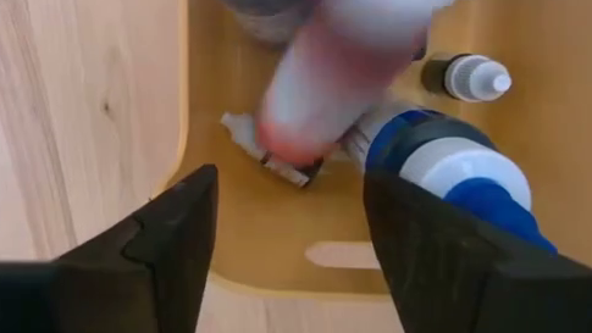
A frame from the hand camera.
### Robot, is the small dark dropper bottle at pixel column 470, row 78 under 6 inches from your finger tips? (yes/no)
yes

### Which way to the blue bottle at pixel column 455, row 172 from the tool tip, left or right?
right

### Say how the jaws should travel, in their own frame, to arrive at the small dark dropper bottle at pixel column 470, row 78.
right: 2.7 inches / up: 0.9 inches / forward: 1.8 inches

